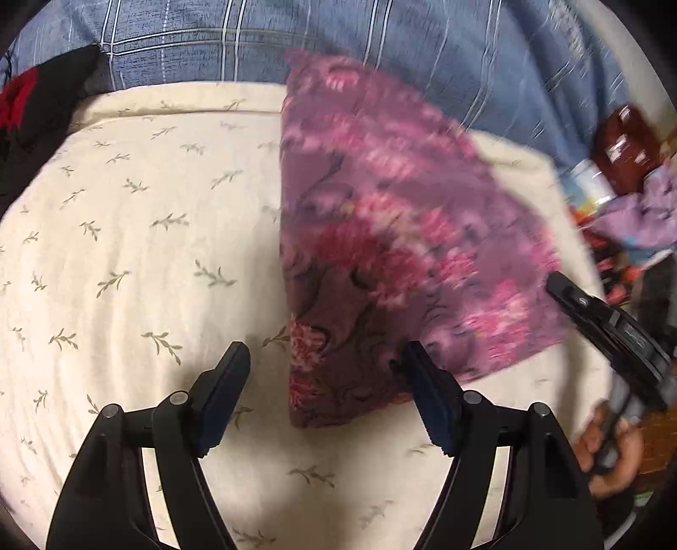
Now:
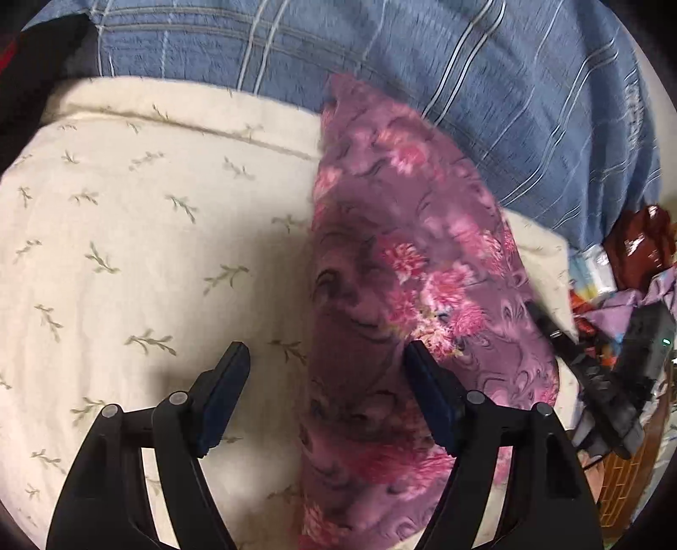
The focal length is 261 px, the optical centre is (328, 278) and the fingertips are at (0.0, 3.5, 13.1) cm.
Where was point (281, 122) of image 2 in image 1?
[258, 94]
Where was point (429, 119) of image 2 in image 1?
[370, 66]
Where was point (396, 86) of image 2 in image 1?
[334, 49]
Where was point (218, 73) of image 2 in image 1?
[205, 71]
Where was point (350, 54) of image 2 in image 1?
[295, 36]
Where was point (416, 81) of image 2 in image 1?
[349, 42]
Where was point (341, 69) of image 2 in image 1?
[292, 48]
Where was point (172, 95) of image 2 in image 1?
[173, 92]
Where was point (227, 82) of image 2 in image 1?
[213, 77]
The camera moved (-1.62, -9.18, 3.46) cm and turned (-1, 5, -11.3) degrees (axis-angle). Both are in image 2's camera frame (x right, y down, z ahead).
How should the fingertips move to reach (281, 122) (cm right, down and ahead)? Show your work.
Same point in image 1: (258, 94)
Lens distortion: too large to triangulate
Estimated depth ≈ 18.6 cm
Right of the camera ≈ -3.8 cm
Down from the camera ≈ -12.9 cm
Offset = (right, down, depth) - fingertips = (-3.8, -12.9, 18.6) - (0.0, 3.5, 13.1) = (-3.8, -16.4, 5.5) cm
Would closing now pinch that exact spot? no
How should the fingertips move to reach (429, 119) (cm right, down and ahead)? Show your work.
Same point in image 1: (370, 66)
Lens distortion: too large to triangulate
Estimated depth ≈ 19.0 cm
Right of the camera ≈ 9.2 cm
Down from the camera ≈ -14.4 cm
Offset = (right, down, depth) - fingertips = (9.2, -14.4, 19.0) - (0.0, 3.5, 13.1) = (9.2, -17.9, 5.9) cm
Would closing now pinch that exact spot? no
